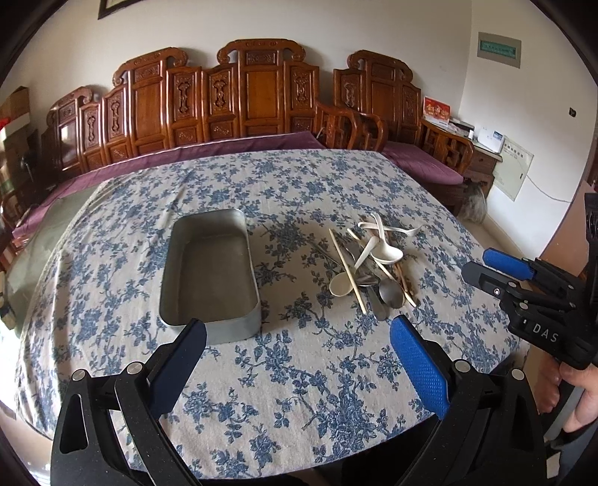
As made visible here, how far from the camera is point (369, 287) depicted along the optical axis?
330 millimetres

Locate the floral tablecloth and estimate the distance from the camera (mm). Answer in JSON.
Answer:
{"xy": [299, 373], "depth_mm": 241}

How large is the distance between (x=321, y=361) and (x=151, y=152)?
144.9cm

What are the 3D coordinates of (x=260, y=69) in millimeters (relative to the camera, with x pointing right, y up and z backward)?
(-225, 1083, -1010)

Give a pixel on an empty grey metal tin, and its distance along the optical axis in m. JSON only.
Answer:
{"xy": [210, 274], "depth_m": 0.337}

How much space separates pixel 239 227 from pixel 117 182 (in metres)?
0.57

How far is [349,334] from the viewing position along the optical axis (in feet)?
0.93

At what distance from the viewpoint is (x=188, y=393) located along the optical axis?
0.681 feet

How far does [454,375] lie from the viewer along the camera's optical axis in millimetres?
62

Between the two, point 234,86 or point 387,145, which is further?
point 387,145

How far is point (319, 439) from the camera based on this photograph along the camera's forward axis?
184 millimetres

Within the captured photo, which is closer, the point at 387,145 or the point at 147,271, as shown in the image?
the point at 147,271

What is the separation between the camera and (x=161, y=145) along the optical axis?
1100 millimetres

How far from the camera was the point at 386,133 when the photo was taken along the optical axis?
83.8 centimetres

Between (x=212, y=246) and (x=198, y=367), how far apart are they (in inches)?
8.22

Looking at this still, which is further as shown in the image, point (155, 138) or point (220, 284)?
point (155, 138)

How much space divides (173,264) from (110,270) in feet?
0.54

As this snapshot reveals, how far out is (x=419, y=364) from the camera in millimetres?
81

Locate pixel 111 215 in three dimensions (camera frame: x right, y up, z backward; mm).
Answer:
(-486, 102, -443)
